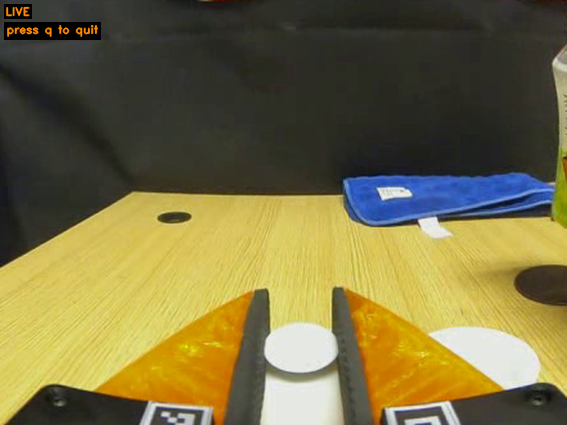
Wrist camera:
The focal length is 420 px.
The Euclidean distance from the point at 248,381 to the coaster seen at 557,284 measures 40.8 cm.
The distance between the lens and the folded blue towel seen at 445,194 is 63.1 cm.
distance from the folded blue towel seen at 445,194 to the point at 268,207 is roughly 30.0 cm
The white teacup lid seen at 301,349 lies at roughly 12.2 cm from the camera.
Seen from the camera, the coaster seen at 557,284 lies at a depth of 37.3 cm.
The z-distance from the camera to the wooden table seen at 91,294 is 39.8 cm.
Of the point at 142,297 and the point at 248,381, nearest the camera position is the point at 248,381.
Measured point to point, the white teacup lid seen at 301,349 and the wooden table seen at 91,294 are 34.9 cm apart.
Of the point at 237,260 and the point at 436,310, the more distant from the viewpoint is the point at 237,260.
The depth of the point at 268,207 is 71.6 cm.
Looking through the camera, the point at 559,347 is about 27.6 cm away.
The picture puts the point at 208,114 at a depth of 71.3 cm.
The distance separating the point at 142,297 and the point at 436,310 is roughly 29.3 cm.
